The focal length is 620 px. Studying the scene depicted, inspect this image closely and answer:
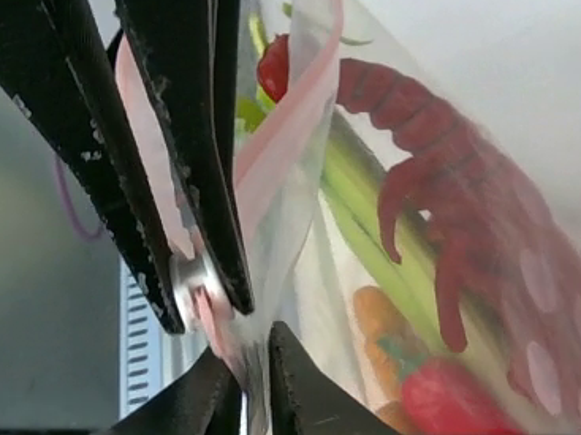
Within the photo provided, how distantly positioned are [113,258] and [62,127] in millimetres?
451

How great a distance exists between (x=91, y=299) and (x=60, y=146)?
452 millimetres

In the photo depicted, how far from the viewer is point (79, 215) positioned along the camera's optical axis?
57.9 cm

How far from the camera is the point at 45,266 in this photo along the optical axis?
1.874 feet

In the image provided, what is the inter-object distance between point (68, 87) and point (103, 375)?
1.420 feet

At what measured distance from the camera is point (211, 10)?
10.7 centimetres

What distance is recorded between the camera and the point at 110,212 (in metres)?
0.118

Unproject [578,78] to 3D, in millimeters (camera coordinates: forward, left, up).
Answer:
(436, -194, 93)

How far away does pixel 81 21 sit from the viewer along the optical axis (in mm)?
105

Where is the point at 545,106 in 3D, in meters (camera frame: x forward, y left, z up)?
(0.437, -0.173, 0.075)

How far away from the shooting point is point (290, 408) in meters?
0.094

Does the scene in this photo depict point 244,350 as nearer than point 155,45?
No

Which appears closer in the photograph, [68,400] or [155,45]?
[155,45]

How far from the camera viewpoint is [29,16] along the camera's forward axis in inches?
3.84

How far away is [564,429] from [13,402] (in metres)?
0.439

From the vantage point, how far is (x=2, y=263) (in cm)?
59.5
